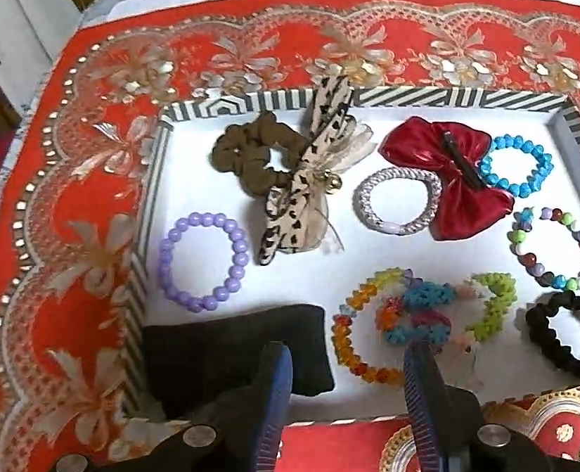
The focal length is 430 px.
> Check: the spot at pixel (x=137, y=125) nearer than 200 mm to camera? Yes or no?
no
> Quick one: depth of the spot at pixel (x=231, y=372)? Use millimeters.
~222 mm
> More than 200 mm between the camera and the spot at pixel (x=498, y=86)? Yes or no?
yes
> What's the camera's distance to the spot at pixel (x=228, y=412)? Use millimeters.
~91 mm
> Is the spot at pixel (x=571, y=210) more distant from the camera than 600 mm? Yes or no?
no
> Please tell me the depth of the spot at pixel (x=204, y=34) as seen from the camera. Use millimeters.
~423 mm
